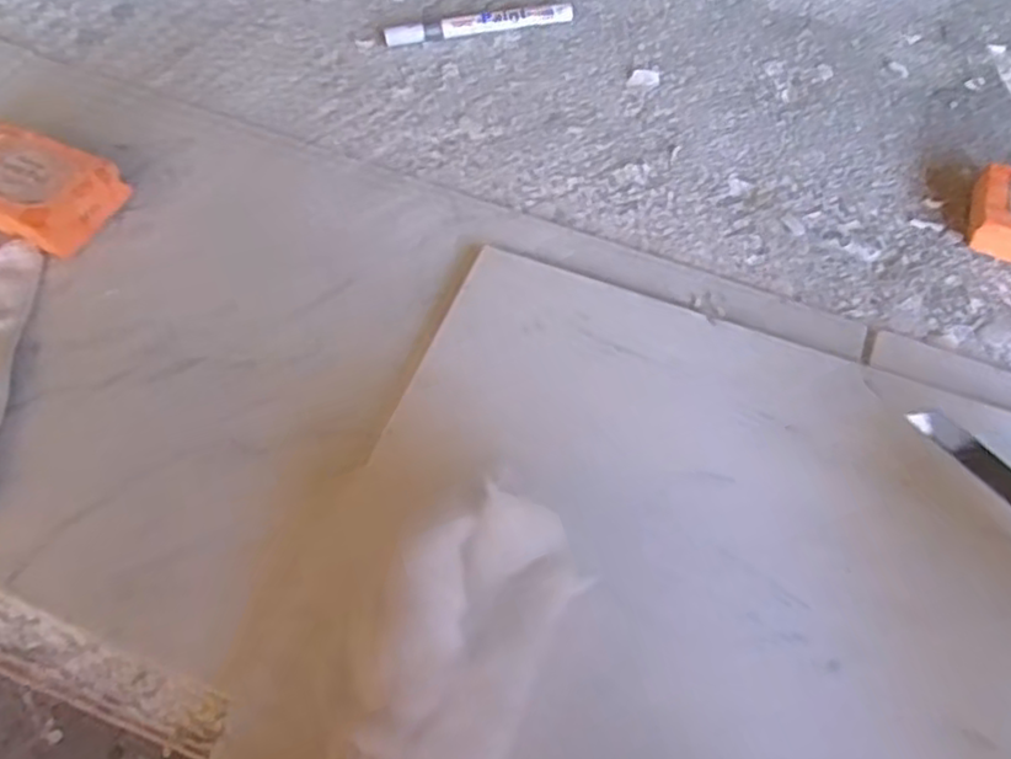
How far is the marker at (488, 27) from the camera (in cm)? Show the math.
Edges: (382, 38), (573, 10)
Actual size across the line of sight ≈ 15.0 cm
Apparent size = √((573 − 382)² + (38 − 10)²) = 193 px
Focal length ≈ 820 px
Distance = focal length × actual size / apparent size = 820 × 15.0 / 193 = 63.7 cm
